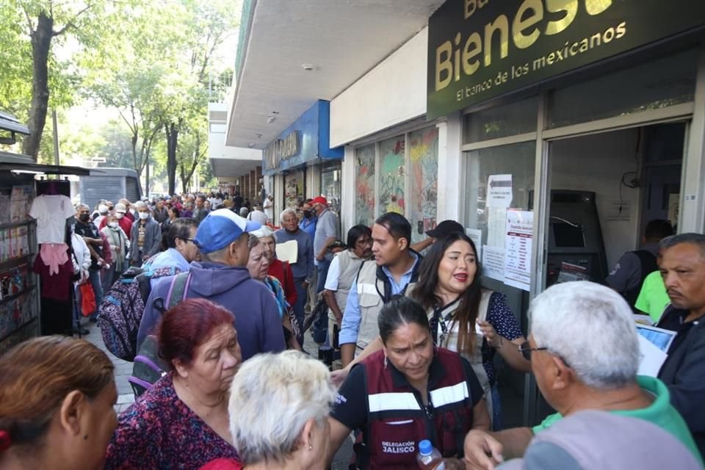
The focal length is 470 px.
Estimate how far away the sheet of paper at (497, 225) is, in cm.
434.4
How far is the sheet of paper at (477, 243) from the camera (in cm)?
468.0
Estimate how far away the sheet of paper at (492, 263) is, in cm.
435.9
